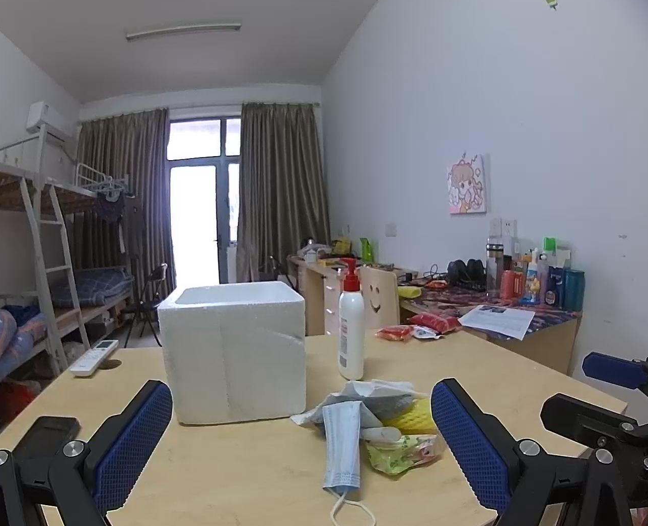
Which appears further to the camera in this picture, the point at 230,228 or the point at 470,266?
the point at 230,228

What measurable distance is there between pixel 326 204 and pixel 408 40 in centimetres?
243.4

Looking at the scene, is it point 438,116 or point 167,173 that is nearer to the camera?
point 438,116

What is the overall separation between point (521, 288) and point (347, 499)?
1163 millimetres

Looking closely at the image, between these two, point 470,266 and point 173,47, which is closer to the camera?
point 470,266

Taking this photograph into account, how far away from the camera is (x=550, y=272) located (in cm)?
96.8

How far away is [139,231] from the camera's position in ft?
10.63

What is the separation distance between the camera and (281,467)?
0.906 ft

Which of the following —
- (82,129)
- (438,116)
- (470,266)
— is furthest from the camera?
(82,129)

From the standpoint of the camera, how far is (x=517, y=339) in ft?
2.19

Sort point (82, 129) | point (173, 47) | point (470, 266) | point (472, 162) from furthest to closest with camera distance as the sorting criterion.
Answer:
point (82, 129)
point (173, 47)
point (472, 162)
point (470, 266)

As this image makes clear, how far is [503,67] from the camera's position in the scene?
1.09 m

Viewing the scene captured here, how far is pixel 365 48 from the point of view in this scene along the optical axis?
2460 mm

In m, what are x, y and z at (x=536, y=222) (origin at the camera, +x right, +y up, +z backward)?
(0.902, 0.192, -1.098)

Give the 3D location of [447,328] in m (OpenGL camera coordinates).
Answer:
(0.303, -0.154, -0.708)

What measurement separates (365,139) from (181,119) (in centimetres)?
250.3

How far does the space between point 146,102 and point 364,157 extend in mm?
2988

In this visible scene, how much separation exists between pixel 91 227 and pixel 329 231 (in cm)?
311.2

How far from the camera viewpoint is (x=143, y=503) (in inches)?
7.48

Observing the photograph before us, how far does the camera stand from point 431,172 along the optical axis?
1824 mm

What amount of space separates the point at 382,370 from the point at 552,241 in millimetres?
979

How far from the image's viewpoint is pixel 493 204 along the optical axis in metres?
1.35

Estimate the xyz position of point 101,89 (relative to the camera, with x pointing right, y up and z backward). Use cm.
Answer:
(-281.4, 236.7, -283.2)
